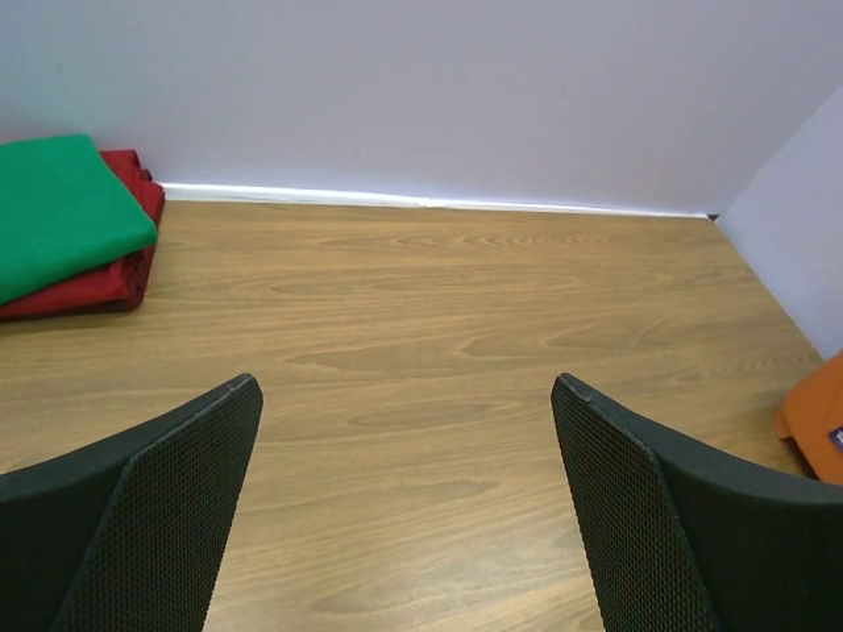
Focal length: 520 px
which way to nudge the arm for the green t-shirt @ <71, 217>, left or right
Going by the photo, left.
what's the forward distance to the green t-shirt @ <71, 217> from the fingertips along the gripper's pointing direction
28.2 cm more.
